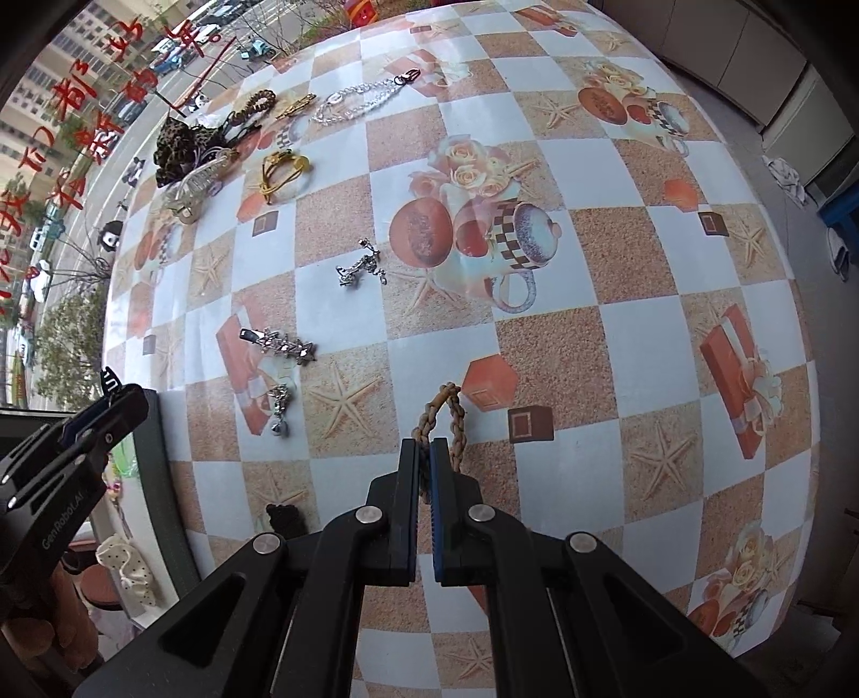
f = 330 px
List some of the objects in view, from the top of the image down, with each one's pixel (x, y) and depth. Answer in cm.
silver charm: [384, 89]; 22.9 cm
gold hair tie: [301, 164]; 22.4 cm
silver charm: [370, 262]; 20.8 cm
silver charm: [269, 341]; 21.2 cm
silver charm: [281, 396]; 20.8 cm

